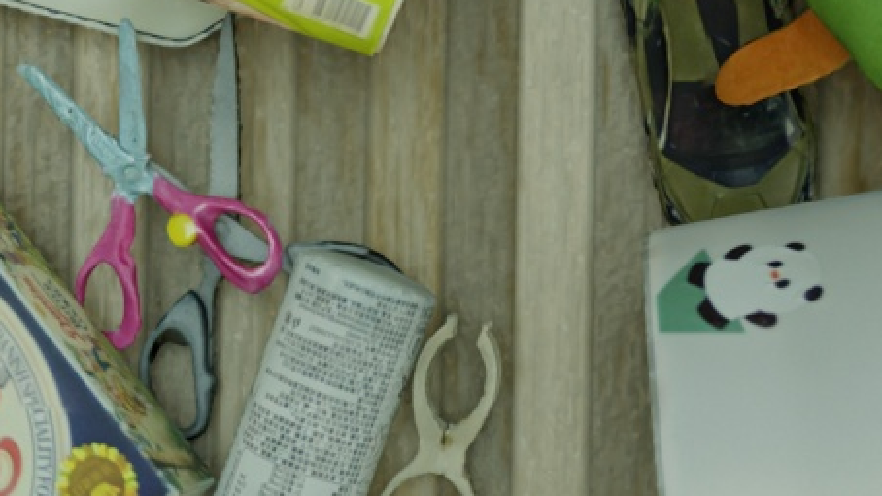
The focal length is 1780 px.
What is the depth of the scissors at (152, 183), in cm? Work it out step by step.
Edges: (129, 23), (245, 291)
Actual size across the line of sight ≈ 11.8 cm
Size in pixels = sqrt((245 - 129)^2 + (291 - 23)^2) = 292 px
Depth = focal length * actual size / size in pixels = 1780 * 11.8 / 292 = 71.9 cm
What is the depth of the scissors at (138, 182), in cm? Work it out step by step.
Edges: (116, 28), (214, 403)
Actual size across the line of sight ≈ 15.8 cm
Size in pixels = sqrt((214 - 116)^2 + (403 - 28)^2) = 388 px
Depth = focal length * actual size / size in pixels = 1780 * 15.8 / 388 = 72.5 cm
